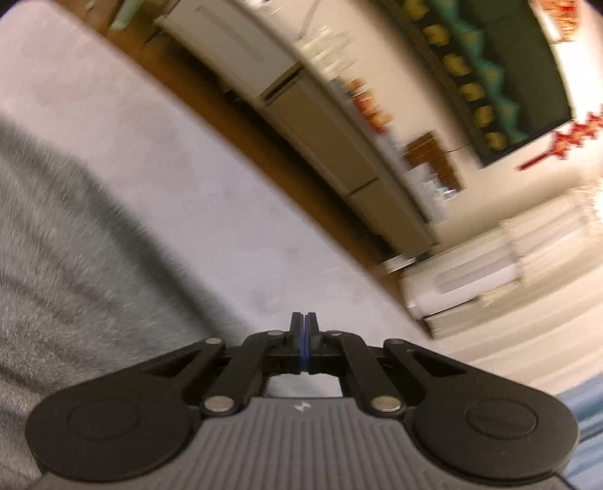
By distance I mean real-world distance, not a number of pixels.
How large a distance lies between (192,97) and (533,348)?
230.1 cm

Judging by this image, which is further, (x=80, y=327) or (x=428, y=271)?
(x=428, y=271)

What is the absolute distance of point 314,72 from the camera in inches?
36.51

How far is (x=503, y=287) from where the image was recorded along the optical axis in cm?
151.5

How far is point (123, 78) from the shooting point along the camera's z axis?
0.682 ft

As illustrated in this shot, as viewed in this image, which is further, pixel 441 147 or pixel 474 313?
pixel 474 313

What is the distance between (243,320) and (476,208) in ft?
6.211

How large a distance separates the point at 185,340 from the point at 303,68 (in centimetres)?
109.3

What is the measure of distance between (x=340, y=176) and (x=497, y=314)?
56.07 inches

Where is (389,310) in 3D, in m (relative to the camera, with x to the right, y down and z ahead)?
(0.145, 0.093, 0.449)

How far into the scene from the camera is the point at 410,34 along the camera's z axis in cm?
91.1

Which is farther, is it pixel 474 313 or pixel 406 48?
pixel 474 313

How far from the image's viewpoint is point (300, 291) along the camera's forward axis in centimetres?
30.0

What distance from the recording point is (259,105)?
1045 millimetres

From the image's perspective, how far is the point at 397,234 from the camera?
1422 millimetres

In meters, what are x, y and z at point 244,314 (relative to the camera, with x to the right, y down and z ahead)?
(-0.049, 0.051, 0.229)

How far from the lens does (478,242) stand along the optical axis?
5.137 ft

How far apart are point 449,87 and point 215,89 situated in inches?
44.64

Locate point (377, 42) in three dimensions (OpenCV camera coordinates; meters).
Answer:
(0.361, -1.021, 1.029)

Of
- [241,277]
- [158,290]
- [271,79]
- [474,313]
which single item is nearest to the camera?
[158,290]

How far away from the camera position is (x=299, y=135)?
1.119 m

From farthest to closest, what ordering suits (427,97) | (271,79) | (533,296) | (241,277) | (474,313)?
(474,313), (533,296), (427,97), (271,79), (241,277)

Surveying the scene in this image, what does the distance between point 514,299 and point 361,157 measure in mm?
1433
